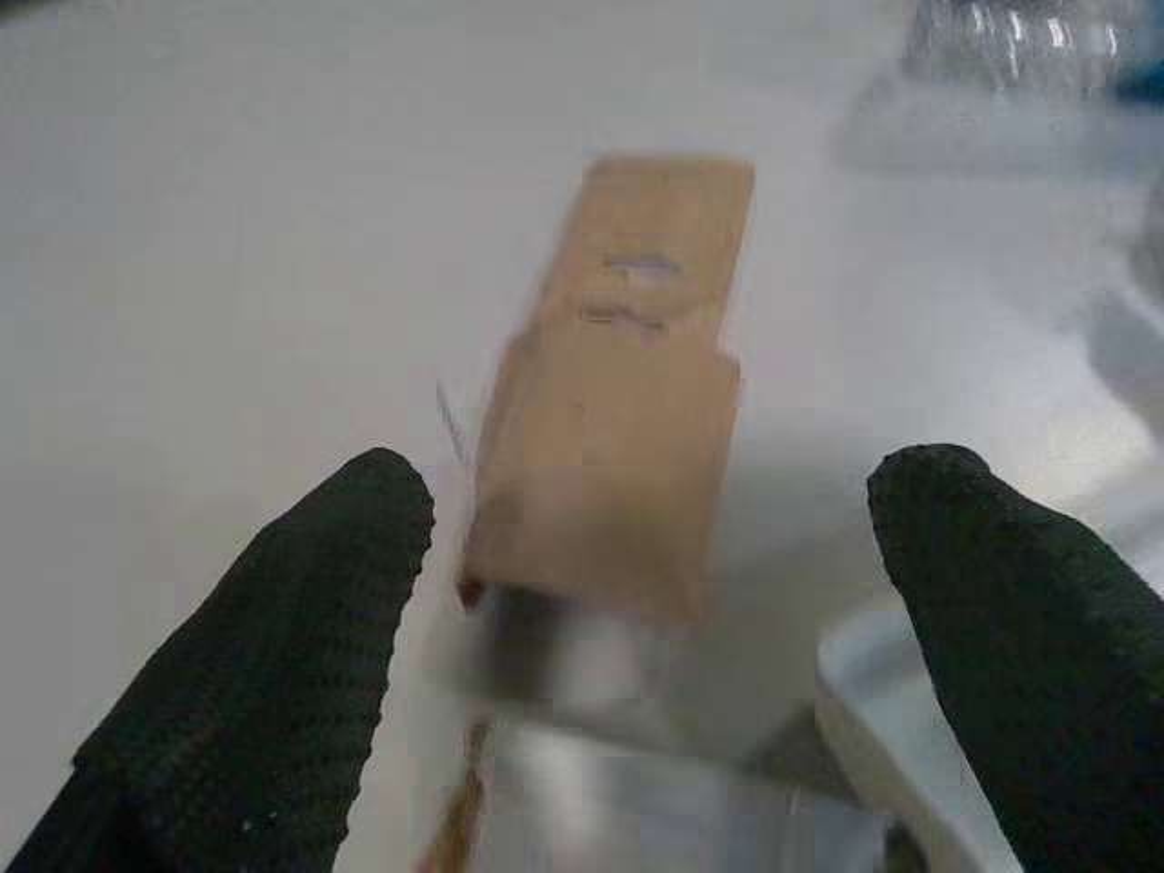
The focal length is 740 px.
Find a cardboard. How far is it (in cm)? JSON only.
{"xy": [612, 410], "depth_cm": 18.8}
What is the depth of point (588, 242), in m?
0.229
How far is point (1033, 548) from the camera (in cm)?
7.0
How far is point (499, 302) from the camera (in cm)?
22.0
